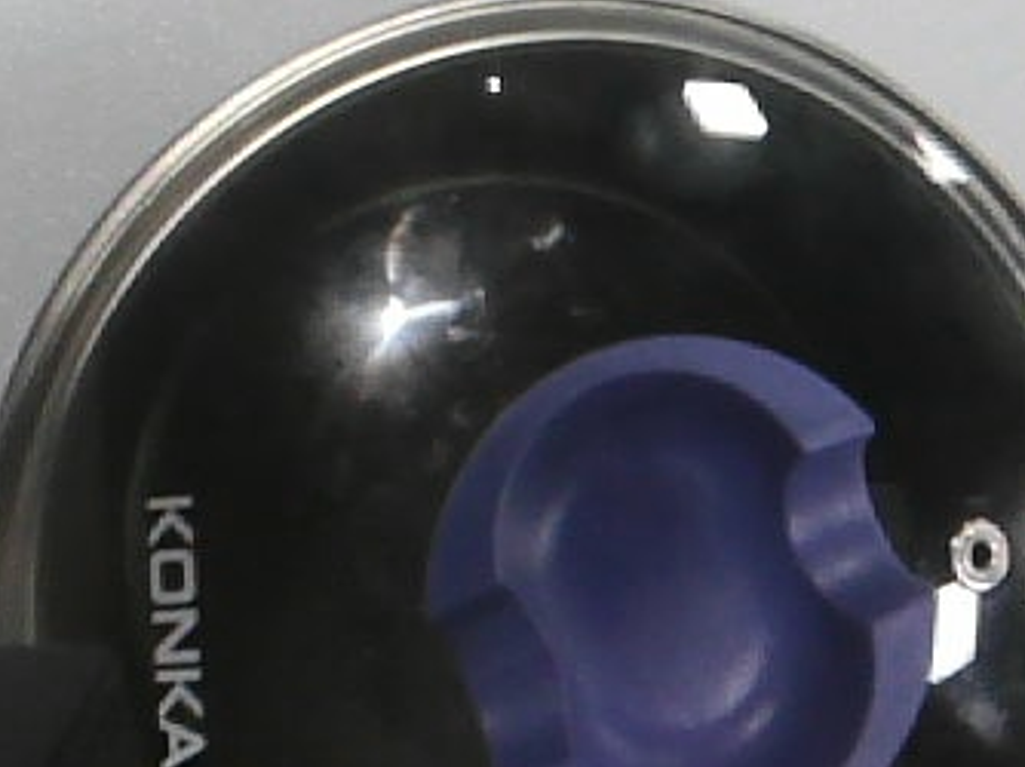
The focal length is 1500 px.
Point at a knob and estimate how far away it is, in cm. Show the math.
Position in the image: (688, 615)
Endpoints: (463, 686), (886, 537)
Span in pixels = sqrt((886 - 463)^2 + (686 - 537)^2) = 448 px
True span: about 5.3 cm
Distance from the camera = focal length * true span / span in pixels = 1500 * 5.3 / 448 = 17.7 cm
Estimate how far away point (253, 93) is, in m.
0.214
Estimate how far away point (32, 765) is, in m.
0.092
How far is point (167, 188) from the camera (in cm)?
21.1
